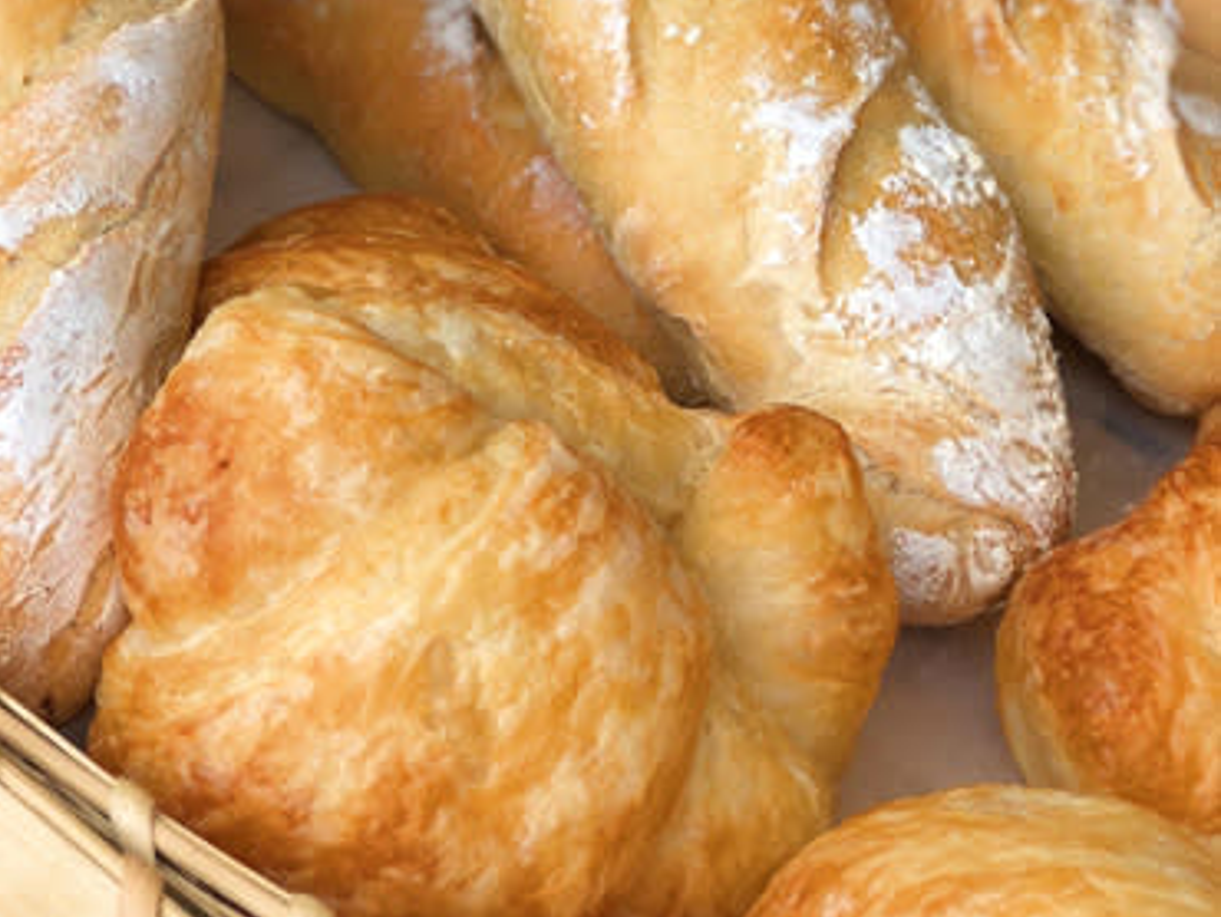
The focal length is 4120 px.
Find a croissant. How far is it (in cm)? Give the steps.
Position in the image: (480, 618)
Edge pixels: (189, 347), (763, 875)
Span in pixels = sqrt((763 - 189)^2 + (875 - 347)^2) = 780 px
Actual span: about 11.8 cm
Distance from the camera = focal length * actual span / span in pixels = 4120 * 11.8 / 780 = 62.3 cm
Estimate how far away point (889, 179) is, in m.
0.709
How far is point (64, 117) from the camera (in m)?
0.674
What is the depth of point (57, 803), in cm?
59.6
